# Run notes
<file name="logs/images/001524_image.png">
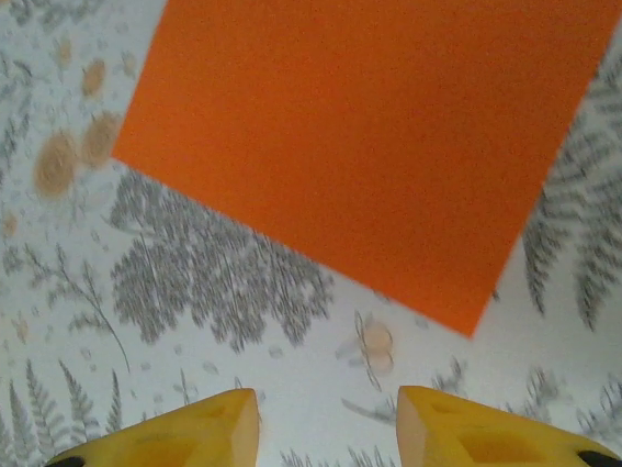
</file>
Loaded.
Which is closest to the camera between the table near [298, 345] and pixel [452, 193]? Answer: pixel [452, 193]
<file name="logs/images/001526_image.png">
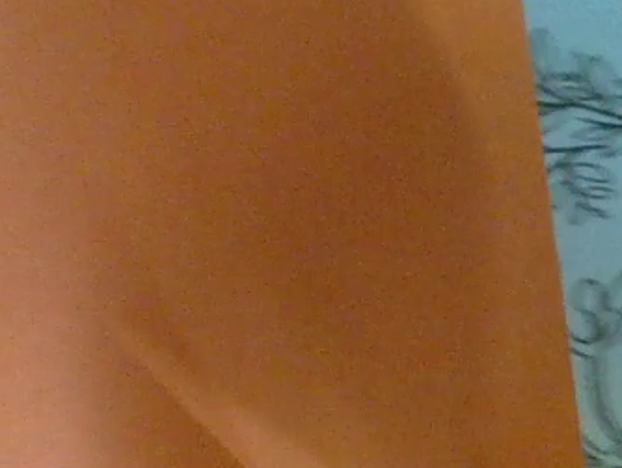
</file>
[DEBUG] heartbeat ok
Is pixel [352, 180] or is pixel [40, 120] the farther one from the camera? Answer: pixel [40, 120]
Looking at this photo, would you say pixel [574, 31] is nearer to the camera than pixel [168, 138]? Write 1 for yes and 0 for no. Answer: 1
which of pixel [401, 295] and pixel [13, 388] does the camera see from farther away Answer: pixel [13, 388]
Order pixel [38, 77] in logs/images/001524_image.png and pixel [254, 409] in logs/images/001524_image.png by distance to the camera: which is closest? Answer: pixel [254, 409] in logs/images/001524_image.png
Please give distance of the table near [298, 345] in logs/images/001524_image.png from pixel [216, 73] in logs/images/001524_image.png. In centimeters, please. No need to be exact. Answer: about 13 centimeters
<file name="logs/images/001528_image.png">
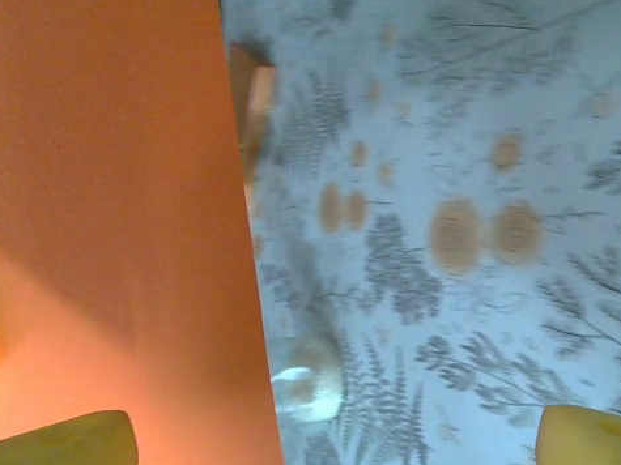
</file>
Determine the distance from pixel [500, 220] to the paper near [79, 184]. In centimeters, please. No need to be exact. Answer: about 19 centimeters
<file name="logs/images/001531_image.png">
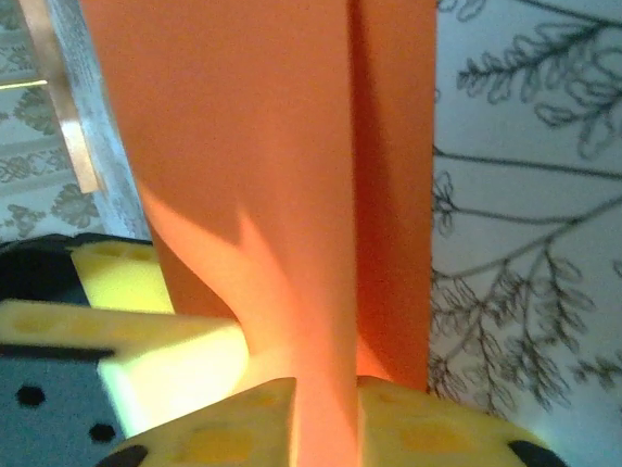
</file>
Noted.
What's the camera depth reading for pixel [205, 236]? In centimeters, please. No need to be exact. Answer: about 12 centimeters
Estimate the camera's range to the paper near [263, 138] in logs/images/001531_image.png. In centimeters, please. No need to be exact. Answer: about 9 centimeters
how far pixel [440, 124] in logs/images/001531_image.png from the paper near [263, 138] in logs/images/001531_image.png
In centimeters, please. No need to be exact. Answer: about 4 centimeters
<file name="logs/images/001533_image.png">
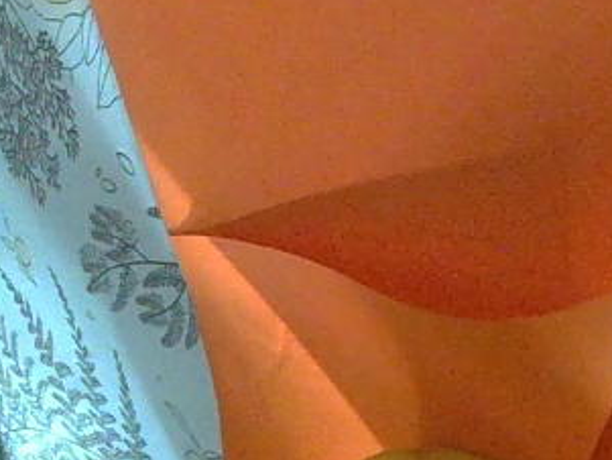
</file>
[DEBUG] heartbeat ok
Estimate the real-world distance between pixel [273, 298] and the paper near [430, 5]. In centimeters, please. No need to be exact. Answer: about 5 centimeters
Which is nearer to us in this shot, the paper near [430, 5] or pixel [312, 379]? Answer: the paper near [430, 5]
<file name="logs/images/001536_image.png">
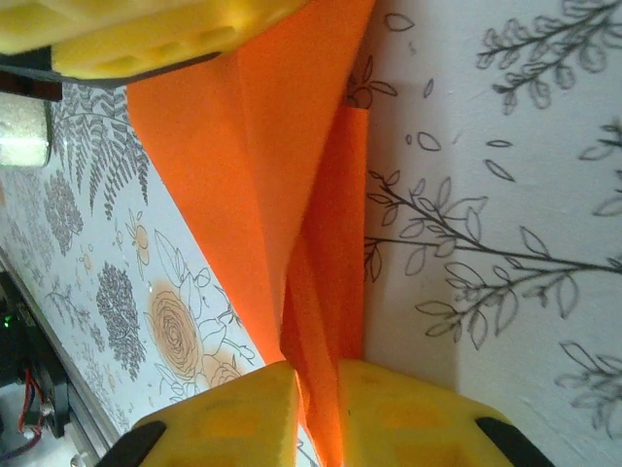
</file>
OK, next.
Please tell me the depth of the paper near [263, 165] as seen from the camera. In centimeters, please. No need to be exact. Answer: about 9 centimeters
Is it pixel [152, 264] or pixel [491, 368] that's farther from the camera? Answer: pixel [152, 264]
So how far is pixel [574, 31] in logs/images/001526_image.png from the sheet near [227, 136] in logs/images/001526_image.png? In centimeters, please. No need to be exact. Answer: about 4 centimeters
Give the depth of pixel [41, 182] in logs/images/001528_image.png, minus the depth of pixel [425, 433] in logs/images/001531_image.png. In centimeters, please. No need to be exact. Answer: 4 centimeters
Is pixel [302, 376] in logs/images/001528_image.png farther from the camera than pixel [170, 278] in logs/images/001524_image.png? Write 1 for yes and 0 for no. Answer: 1
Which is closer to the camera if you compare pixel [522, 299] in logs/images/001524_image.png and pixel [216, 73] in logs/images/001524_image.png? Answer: pixel [522, 299] in logs/images/001524_image.png
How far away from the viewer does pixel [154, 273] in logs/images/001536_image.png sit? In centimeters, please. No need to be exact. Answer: about 16 centimeters
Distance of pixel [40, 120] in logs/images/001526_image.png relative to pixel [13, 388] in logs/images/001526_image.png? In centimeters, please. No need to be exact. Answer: about 5 centimeters
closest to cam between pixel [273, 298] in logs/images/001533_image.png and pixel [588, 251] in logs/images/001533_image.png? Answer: pixel [588, 251] in logs/images/001533_image.png
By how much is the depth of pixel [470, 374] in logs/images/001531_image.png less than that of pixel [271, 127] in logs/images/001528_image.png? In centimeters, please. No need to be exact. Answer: 45 centimeters
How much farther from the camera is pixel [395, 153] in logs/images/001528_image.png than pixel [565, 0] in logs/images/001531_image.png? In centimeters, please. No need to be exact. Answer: 27 centimeters
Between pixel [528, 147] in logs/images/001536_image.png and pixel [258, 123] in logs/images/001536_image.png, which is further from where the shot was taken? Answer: pixel [258, 123] in logs/images/001536_image.png
